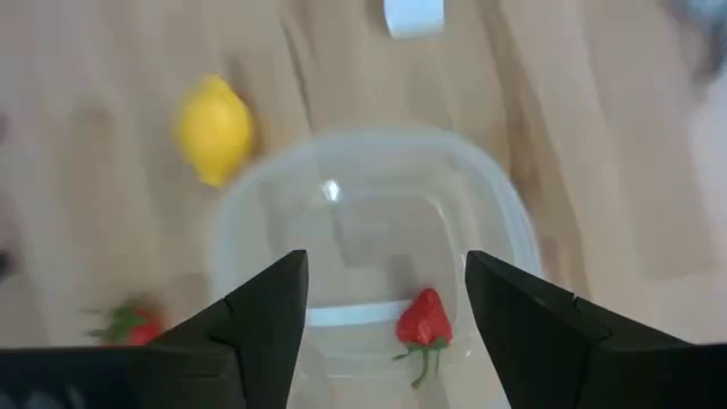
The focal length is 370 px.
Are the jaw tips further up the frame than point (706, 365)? Yes.
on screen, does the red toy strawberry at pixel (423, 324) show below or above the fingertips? The red toy strawberry at pixel (423, 324) appears below the fingertips in the frame.
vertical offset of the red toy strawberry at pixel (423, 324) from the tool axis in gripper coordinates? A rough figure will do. The TCP, moving up or down in gripper coordinates to center on the red toy strawberry at pixel (423, 324), needs to go 0.09 m down.
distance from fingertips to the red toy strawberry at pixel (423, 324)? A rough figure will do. The fingertips are 0.12 m from the red toy strawberry at pixel (423, 324).
